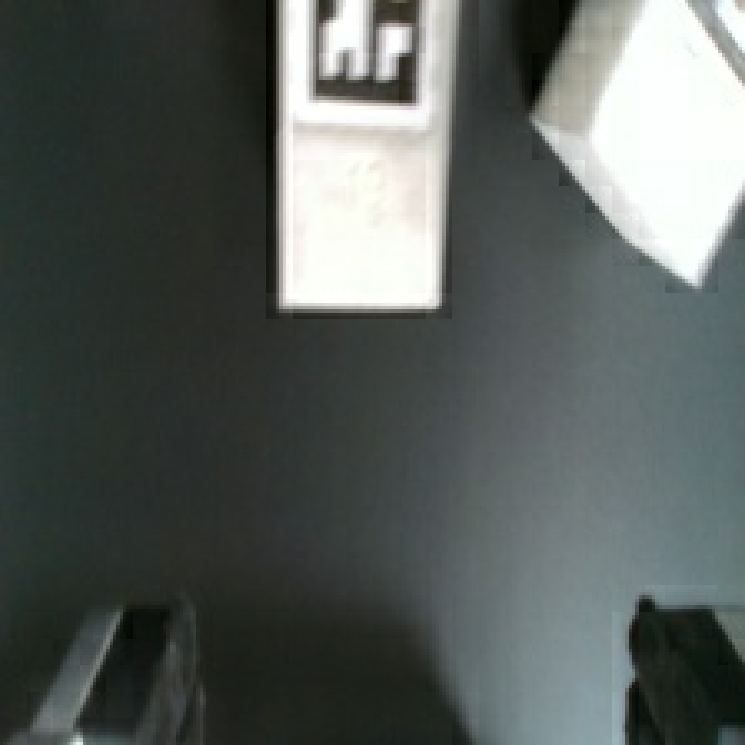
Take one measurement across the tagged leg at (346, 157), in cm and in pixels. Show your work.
True size ~ 3.2 cm
Edge pixels: (275, 156), (448, 159)
Size in pixels = sqrt((448 - 275)**2 + (159 - 156)**2) = 173 px
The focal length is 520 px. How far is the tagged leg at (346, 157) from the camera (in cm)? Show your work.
Distance = focal length * true size / size in pixels = 520 * 3.2 / 173 = 9.6 cm
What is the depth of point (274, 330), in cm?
13.1
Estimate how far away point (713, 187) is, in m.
0.10
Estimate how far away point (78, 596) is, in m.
0.14
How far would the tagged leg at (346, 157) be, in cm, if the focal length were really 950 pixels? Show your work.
Distance = focal length * true size / size in pixels = 950 * 3.2 / 173 = 17.6 cm
